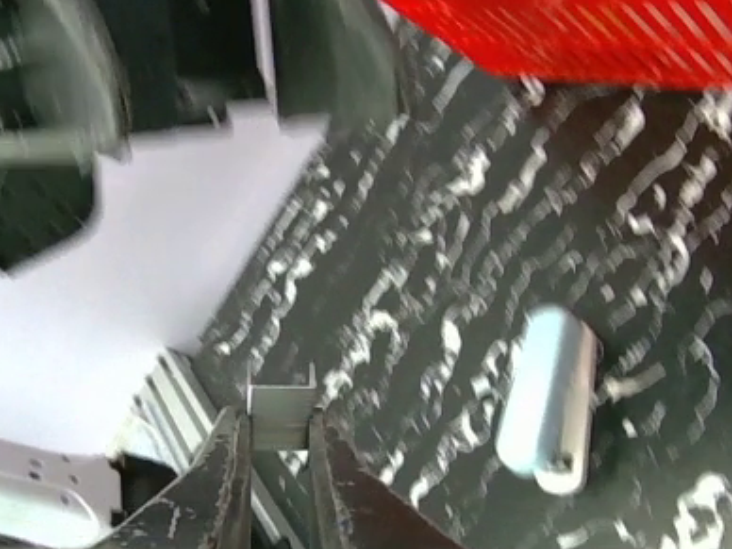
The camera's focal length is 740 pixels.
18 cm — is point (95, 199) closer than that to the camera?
No

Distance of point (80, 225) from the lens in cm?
31

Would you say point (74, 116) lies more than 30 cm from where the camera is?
No

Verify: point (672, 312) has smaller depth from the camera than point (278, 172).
Yes

